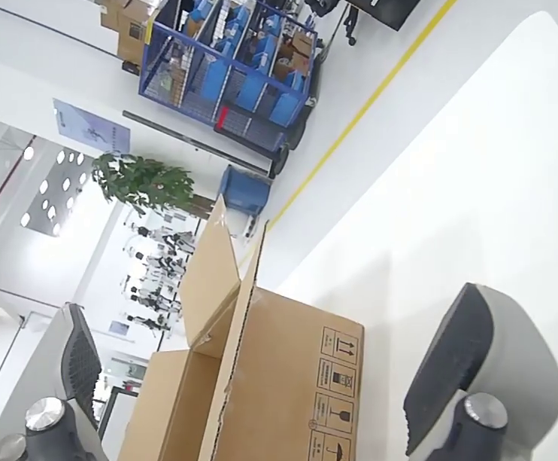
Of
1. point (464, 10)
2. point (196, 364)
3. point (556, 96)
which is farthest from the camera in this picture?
point (464, 10)

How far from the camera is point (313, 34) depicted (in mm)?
4550

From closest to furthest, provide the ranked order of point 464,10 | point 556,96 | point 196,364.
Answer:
point 556,96 → point 196,364 → point 464,10

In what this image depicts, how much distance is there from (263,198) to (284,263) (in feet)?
5.072

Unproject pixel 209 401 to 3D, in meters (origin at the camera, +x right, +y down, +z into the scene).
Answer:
(-0.123, 0.312, 0.616)

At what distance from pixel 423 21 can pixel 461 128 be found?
2193mm

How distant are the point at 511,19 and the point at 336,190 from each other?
4.349ft

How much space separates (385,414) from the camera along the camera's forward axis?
1.168ft

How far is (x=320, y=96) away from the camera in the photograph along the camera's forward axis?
3939mm

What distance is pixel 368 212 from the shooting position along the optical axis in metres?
0.562

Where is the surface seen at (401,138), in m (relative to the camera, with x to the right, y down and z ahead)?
(0.630, -0.443, 1.950)

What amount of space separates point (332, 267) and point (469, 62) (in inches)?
57.96

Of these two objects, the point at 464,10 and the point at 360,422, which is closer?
the point at 360,422

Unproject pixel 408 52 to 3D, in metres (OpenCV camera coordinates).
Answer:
(0.764, -1.023, 2.262)

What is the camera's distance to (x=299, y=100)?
3.874 m

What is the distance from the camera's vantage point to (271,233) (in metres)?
3.784

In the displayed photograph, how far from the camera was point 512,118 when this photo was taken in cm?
36.0

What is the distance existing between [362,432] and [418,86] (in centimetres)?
197.2

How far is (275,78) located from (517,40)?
3788 millimetres

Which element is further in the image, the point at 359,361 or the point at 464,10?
the point at 464,10

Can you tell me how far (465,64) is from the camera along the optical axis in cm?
165.7

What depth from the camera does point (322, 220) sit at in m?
2.578
